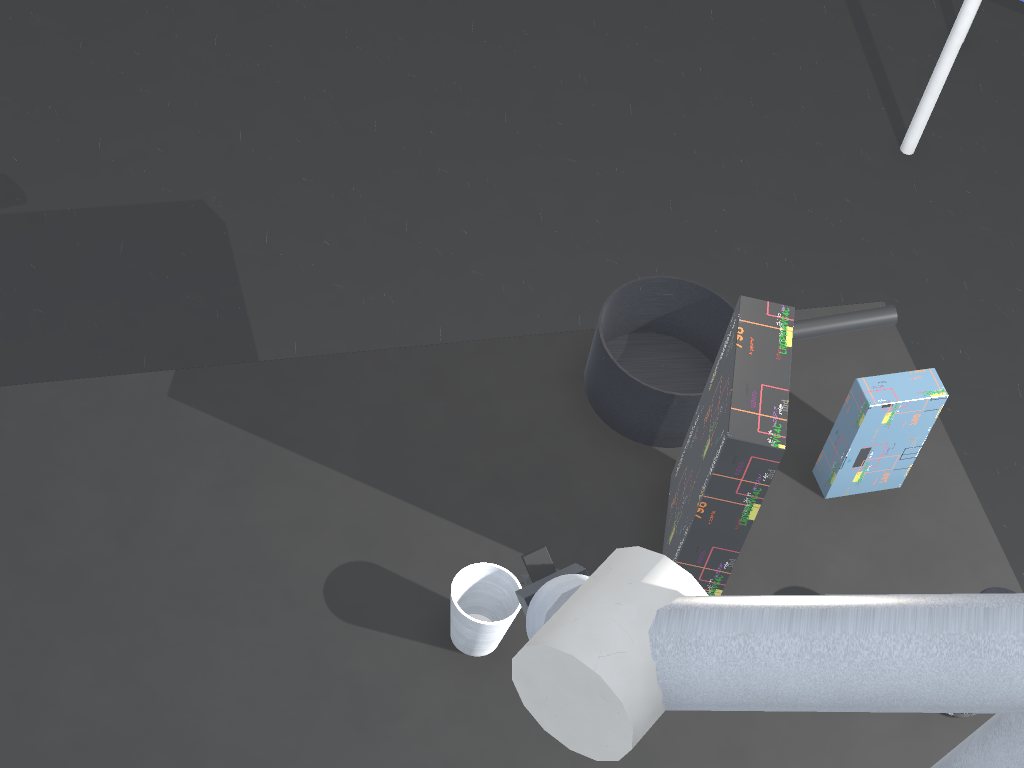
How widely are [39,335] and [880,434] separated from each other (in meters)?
1.71

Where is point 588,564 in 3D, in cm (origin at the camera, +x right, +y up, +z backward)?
(7.9, -18.7, -218.4)

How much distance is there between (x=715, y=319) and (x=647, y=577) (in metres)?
0.97

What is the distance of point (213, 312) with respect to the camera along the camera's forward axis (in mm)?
3553

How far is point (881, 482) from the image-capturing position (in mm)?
2300

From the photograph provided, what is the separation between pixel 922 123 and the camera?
4039mm

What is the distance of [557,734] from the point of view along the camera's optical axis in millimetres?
1427

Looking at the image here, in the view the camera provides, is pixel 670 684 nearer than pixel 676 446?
Yes

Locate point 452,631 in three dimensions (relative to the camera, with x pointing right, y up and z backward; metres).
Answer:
(-0.059, -0.245, -2.081)

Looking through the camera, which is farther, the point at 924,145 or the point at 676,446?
the point at 924,145

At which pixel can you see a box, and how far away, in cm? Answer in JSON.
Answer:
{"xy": [879, 432], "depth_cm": 221.5}

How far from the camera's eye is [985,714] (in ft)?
7.06

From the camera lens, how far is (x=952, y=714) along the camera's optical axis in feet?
7.00

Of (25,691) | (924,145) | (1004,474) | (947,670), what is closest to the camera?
(947,670)

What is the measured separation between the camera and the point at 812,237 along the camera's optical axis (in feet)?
12.84

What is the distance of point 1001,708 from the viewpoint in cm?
132.9

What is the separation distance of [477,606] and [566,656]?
29.49 inches

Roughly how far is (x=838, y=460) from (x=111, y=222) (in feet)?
5.82
